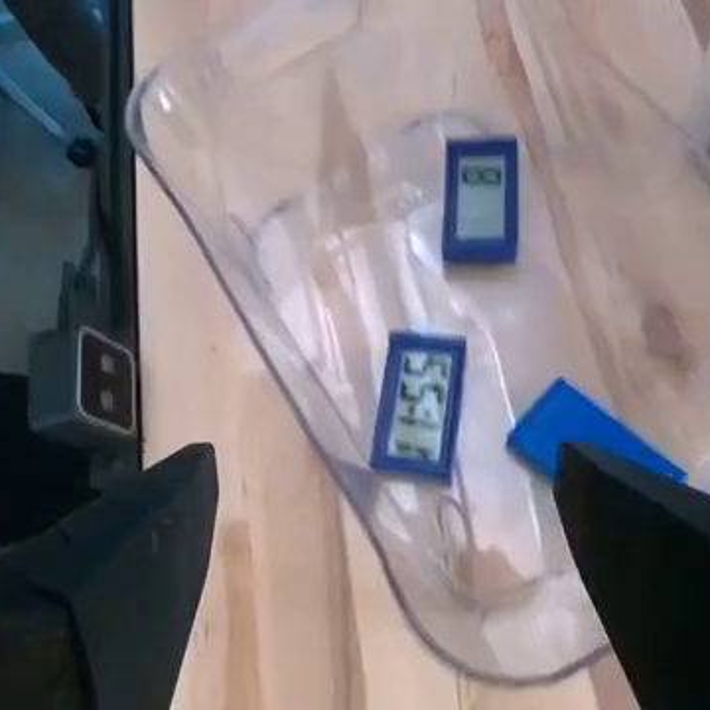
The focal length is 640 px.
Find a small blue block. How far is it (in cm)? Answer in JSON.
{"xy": [565, 417], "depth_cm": 26.1}
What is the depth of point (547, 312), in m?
0.297
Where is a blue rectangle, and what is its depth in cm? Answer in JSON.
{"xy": [490, 249], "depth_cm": 29.8}
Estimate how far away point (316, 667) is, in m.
0.264
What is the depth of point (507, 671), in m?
0.251
